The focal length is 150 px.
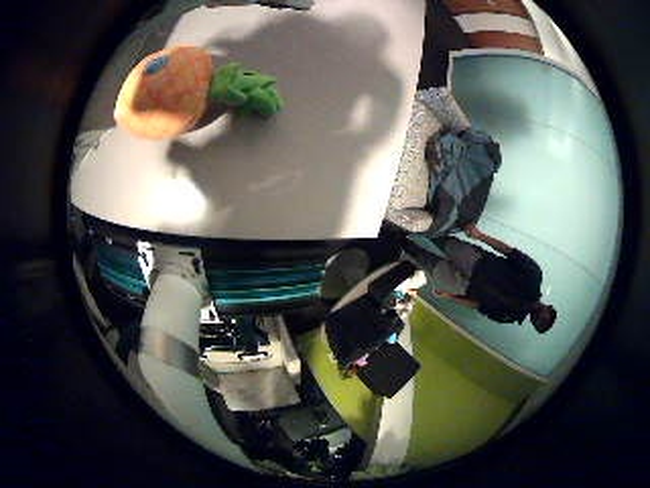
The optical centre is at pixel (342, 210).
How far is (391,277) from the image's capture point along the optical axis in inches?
34.80

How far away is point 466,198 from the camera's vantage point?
90.4 cm

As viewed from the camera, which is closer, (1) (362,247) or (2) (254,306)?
(2) (254,306)

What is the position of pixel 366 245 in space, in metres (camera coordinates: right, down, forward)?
(0.221, 0.371, 1.500)

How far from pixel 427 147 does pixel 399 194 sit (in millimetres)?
352

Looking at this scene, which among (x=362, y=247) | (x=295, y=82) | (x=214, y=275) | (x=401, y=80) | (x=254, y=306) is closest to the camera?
(x=295, y=82)

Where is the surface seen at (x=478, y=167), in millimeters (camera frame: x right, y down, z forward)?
(940, -281, 833)

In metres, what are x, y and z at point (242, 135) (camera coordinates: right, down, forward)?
(-0.113, -0.081, 0.140)

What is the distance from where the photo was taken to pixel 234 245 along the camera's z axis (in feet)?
0.690

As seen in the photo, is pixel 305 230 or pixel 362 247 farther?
pixel 362 247

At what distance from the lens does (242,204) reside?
6.49 inches

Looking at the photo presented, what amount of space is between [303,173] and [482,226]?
1.815 meters

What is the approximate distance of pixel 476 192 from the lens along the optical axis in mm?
871

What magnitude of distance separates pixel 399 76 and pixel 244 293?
50.8 centimetres

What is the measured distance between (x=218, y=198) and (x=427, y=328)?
2.145 meters

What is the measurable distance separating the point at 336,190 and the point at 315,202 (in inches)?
1.43

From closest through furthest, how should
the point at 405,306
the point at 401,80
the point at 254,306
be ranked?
the point at 401,80
the point at 254,306
the point at 405,306

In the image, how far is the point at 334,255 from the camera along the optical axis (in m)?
1.308

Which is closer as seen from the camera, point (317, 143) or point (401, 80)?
point (317, 143)

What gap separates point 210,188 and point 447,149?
104.6 centimetres

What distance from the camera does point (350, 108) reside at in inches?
7.75

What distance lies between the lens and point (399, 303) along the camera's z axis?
3.016 feet

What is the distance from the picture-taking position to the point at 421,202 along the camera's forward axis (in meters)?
0.976
